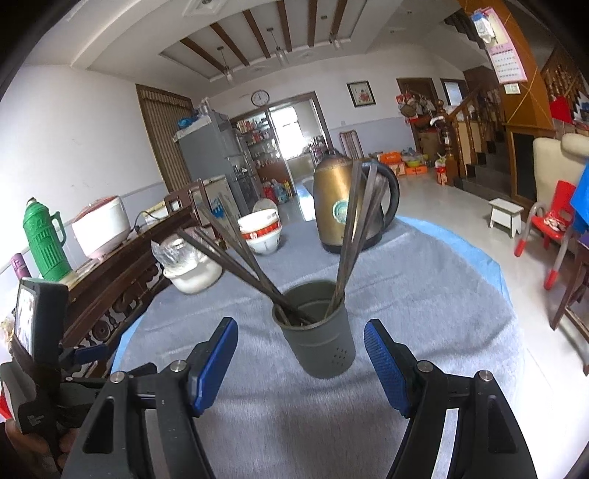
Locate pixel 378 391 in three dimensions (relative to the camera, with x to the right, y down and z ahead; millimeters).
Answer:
(92, 148, 212)

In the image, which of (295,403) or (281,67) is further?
(281,67)

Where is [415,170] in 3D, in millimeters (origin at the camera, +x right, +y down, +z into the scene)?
(2167, -1645, 3530)

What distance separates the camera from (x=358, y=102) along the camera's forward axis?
3683 millimetres

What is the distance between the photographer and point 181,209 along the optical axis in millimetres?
928

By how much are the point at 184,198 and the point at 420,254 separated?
5.549ft

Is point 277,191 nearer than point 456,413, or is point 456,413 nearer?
point 456,413

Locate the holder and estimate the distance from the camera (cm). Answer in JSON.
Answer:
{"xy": [317, 332], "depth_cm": 20.9}

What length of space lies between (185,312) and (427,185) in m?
3.40

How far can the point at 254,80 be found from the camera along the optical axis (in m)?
3.48

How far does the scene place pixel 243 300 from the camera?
1.556 ft

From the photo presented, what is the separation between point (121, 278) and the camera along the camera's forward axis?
1.746 ft

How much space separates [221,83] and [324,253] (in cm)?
445.2

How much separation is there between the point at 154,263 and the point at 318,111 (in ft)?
14.68

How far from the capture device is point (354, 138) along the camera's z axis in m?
4.01

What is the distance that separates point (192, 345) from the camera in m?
0.38

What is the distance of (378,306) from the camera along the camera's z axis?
33.7 cm

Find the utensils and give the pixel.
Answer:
(243, 254)

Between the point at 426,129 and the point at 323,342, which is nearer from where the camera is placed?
the point at 323,342
